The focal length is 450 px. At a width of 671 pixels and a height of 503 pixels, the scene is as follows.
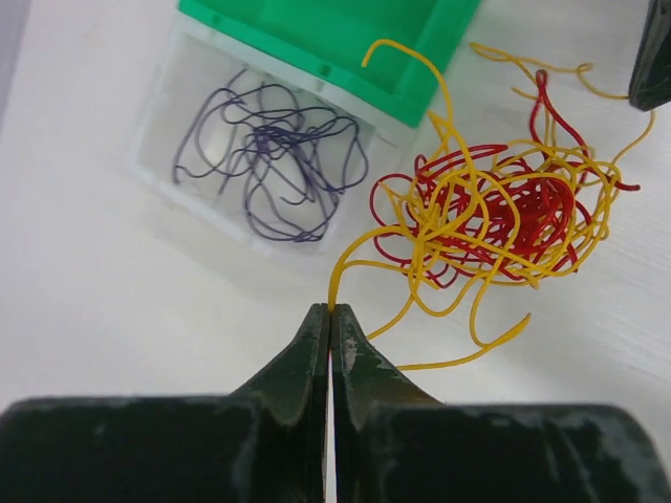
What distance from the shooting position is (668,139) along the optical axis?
11.28 inches

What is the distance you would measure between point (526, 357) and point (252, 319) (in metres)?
0.23

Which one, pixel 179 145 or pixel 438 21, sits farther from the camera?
pixel 179 145

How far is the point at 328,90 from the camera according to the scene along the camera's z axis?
282 millimetres

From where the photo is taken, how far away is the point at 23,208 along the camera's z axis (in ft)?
1.61

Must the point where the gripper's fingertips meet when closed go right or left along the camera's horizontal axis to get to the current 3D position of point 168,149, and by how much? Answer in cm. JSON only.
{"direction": "left", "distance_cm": 12.9}

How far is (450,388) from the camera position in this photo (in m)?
0.35

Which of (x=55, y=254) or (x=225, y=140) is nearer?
(x=225, y=140)

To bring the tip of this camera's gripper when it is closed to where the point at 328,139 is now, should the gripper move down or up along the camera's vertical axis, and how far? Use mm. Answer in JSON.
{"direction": "up", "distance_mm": 108}

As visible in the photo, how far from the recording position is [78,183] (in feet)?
1.51

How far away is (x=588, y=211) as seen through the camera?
30.1 cm

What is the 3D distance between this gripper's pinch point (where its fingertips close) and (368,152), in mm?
182

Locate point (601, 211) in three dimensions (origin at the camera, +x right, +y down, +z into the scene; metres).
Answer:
(0.171, -0.026, 0.288)

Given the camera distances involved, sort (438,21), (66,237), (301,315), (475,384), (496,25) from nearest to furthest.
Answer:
(438,21) < (496,25) < (475,384) < (301,315) < (66,237)

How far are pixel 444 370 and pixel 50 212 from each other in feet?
1.41

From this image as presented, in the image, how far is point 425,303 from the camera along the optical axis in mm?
349

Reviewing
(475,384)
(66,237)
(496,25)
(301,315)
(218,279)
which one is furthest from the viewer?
(66,237)

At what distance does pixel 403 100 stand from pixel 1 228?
0.48 meters

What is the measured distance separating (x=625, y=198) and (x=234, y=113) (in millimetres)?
303

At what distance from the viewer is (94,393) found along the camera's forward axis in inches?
18.77

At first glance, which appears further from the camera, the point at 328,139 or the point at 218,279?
the point at 218,279

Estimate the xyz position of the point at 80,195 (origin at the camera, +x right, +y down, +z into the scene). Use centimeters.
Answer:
(-26.2, -5.8, 46.2)

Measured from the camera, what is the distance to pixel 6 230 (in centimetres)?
50.3

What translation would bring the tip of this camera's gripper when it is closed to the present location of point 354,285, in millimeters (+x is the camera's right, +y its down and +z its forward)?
(17, 8, 218)

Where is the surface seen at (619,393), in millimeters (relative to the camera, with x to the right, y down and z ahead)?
(196, 98, 309)

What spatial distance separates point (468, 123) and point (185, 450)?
33.2cm

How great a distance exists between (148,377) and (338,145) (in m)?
0.30
